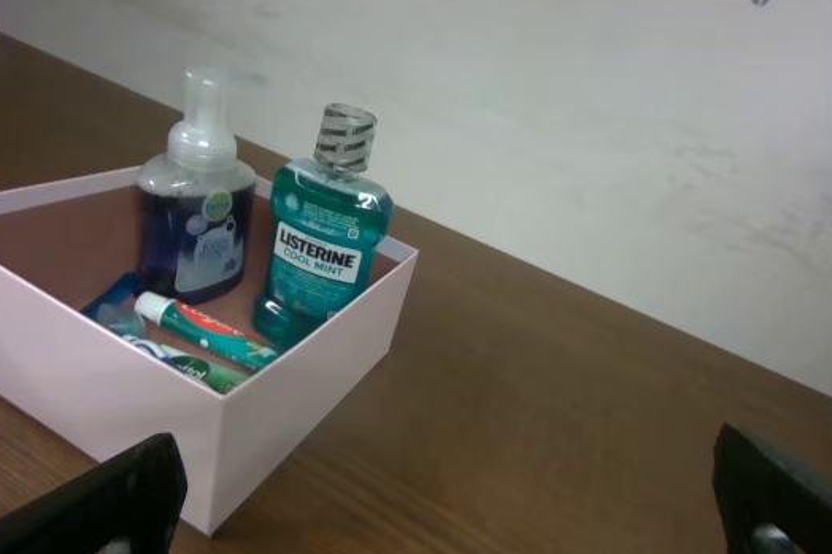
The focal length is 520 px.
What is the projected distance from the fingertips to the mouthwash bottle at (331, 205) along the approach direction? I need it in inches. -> 8.9 in
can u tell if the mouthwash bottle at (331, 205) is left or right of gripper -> left
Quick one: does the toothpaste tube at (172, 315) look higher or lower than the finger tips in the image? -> higher
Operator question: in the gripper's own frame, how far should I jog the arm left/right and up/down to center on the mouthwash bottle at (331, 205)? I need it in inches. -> left 2.4 in, then down 0.8 in
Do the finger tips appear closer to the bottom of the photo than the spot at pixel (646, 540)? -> no
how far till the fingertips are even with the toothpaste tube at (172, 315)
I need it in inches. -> 9.0 in
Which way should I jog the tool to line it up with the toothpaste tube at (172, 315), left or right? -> left
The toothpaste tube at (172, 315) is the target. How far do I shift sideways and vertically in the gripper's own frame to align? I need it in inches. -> left 6.9 in, then down 3.9 in
